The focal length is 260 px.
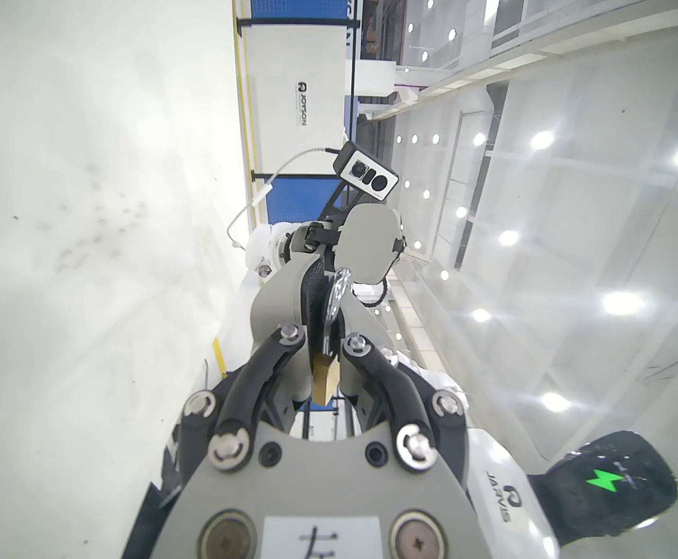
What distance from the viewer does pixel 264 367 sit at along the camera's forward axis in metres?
0.08

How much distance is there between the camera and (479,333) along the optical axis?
19.902 feet

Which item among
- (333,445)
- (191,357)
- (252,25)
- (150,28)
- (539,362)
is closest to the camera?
(333,445)

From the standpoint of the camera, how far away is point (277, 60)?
241.5 centimetres

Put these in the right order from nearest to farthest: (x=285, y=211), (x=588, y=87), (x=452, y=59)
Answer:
(x=285, y=211)
(x=588, y=87)
(x=452, y=59)

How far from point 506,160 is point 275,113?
4964 millimetres

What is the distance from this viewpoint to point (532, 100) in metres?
4.45

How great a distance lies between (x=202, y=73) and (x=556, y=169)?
6.04 meters

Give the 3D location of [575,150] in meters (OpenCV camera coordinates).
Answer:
(4.168, -2.187, 3.959)

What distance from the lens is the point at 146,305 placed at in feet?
0.85

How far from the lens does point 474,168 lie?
562.1 centimetres

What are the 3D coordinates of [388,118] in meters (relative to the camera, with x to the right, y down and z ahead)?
(1.806, -4.940, 7.599)

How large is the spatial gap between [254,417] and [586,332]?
19.873 ft

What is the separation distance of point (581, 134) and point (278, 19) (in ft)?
16.22

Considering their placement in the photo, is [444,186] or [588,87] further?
[444,186]

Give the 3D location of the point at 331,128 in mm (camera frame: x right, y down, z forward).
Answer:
(26, -1673, 2769)

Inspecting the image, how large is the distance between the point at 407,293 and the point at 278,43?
7.11 meters

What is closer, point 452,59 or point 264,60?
point 264,60

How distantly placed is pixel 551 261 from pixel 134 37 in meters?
6.11

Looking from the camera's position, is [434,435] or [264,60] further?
[264,60]

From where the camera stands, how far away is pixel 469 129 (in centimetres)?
562.3

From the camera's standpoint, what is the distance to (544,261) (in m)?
4.63

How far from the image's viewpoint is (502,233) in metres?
5.32
